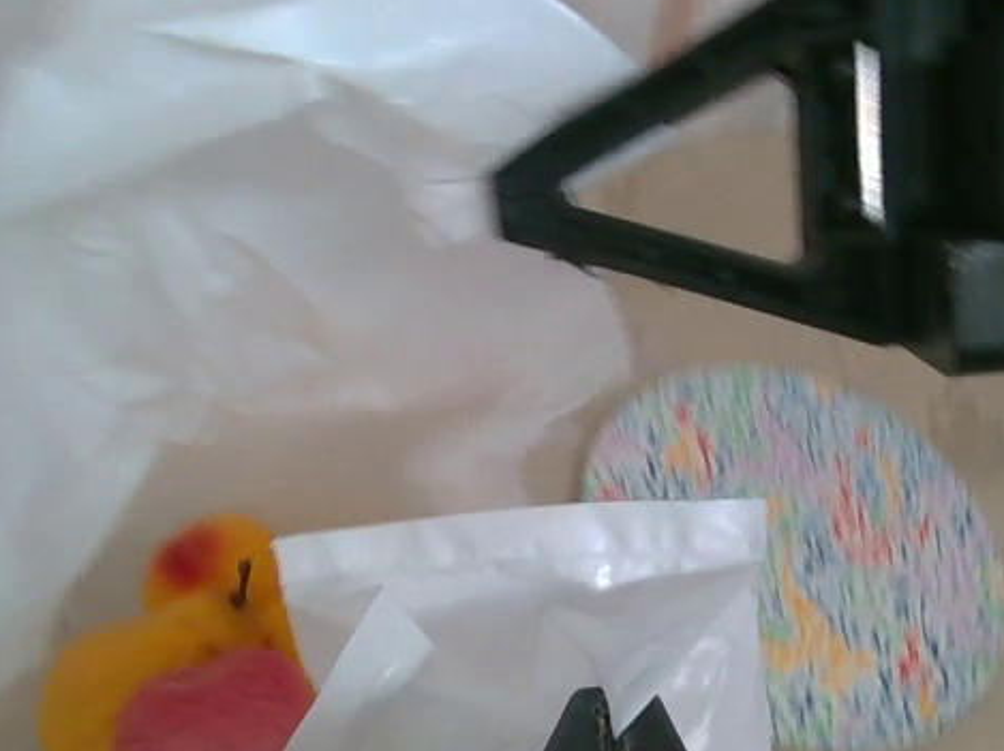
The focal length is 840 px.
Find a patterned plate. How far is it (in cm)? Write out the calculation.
Pixel: (880, 593)
Edge pixels: (684, 373), (954, 722)
Apparent size = √((954 - 684)² + (722 - 373)²) = 441 px
True size ≈ 25.4 cm
Depth = focal length × true size / apparent size = 840 × 25.4 / 441 = 48.4 cm
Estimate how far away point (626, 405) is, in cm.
51.4
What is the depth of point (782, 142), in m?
0.77
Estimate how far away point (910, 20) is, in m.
0.13
